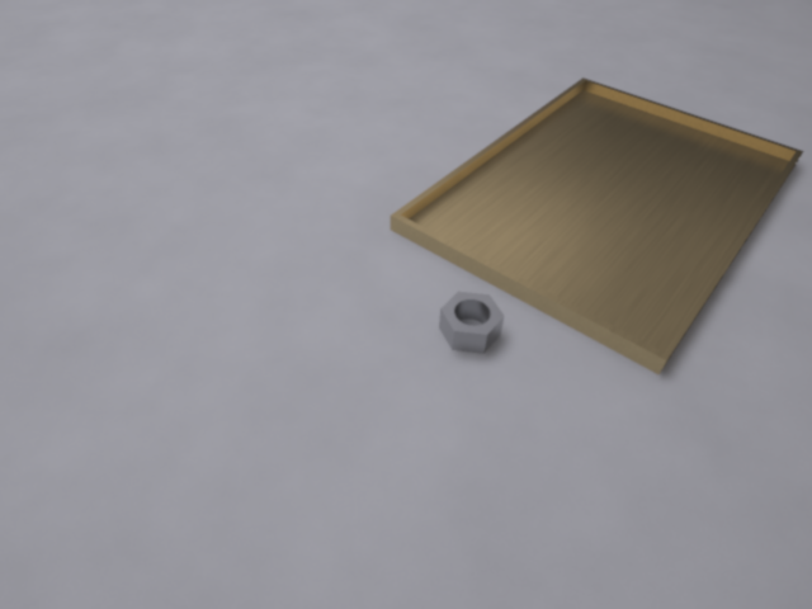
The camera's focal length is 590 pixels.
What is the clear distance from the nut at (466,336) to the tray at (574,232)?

0.8 inches

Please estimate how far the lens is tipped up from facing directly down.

44 degrees

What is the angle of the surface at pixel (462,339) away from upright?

0 degrees

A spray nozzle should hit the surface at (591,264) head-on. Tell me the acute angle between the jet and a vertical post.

0 degrees

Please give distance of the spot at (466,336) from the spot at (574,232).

4.3 inches

